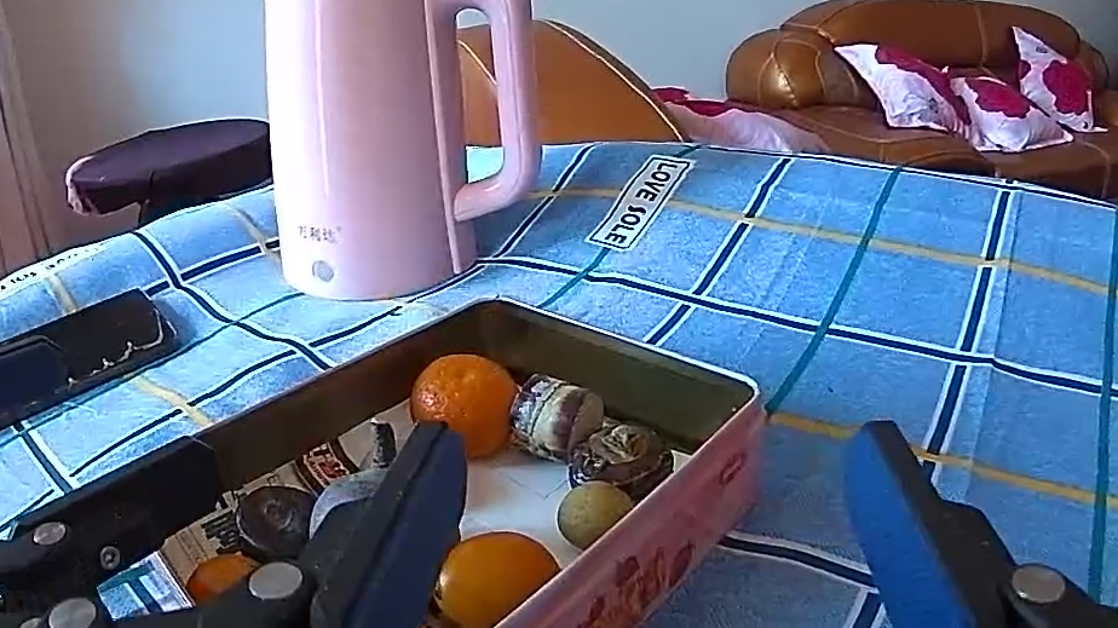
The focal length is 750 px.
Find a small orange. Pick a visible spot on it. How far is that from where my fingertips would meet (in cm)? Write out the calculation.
Where the fingertips would meet: at (658, 444), depth ≈ 12.9 cm
Small orange: at (464, 391), depth ≈ 29.1 cm
Ahead = object depth - fingertip depth = 29.1 - 12.9 = 16.2 cm
Right of the fingertips ≈ -7.7 cm
Down from the fingertips ≈ 2.5 cm
Distance = √(ahead² + right² + down²) = √(16.2² + (-7.7)² + 2.5²) = 18.1 cm
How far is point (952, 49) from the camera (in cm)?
273.1
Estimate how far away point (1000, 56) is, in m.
2.812
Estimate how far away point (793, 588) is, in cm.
22.9
